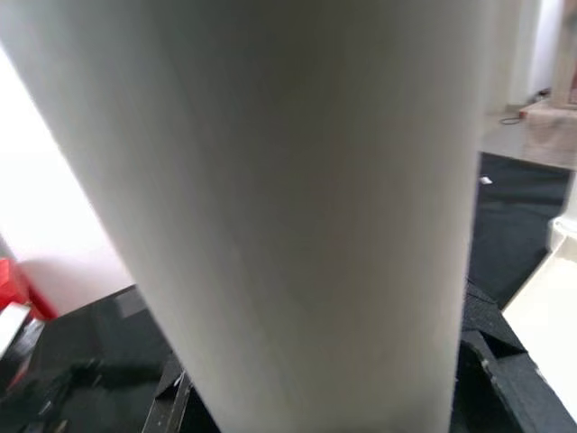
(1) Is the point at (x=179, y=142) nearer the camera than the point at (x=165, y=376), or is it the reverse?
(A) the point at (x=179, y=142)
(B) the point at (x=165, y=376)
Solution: A
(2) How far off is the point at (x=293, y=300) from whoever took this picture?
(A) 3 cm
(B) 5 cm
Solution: B
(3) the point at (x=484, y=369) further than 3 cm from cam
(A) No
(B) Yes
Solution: B
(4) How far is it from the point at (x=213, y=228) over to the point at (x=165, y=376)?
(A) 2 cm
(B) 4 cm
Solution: B
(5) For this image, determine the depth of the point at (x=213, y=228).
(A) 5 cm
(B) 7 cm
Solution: A
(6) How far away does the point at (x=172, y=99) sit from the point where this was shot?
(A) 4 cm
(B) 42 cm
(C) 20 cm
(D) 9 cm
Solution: A
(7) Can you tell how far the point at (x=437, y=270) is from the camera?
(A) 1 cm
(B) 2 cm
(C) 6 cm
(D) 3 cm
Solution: C
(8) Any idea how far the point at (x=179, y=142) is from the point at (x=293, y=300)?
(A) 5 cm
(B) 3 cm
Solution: B
